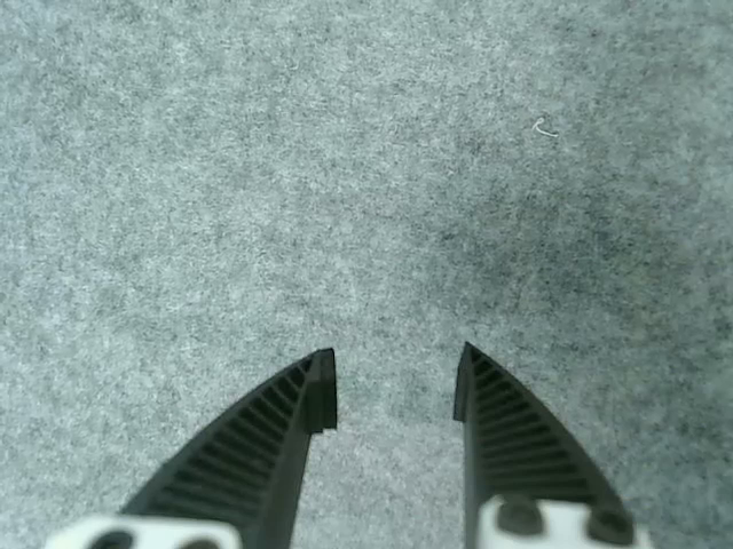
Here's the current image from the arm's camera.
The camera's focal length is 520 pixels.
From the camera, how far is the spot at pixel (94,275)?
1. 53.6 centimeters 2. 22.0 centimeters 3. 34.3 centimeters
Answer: 2. 22.0 centimeters
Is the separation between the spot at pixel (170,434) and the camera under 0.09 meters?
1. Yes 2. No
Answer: 2. No
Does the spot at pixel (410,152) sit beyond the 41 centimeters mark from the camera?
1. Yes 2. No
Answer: 2. No
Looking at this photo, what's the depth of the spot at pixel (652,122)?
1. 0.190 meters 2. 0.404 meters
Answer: 1. 0.190 meters
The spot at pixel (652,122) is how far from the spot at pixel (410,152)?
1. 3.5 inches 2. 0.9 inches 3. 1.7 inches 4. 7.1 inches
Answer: 1. 3.5 inches
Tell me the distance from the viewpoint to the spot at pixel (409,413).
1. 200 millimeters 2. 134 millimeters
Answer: 1. 200 millimeters
